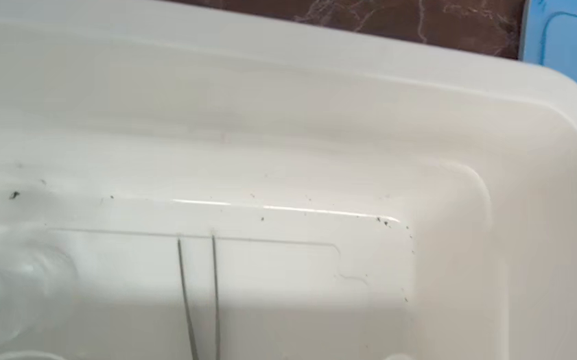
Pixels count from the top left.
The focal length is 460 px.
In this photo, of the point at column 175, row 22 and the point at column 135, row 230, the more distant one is the point at column 135, row 230.
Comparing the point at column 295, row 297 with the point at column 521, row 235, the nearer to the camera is the point at column 521, row 235.
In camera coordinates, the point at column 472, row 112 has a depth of 16.0 centimeters.
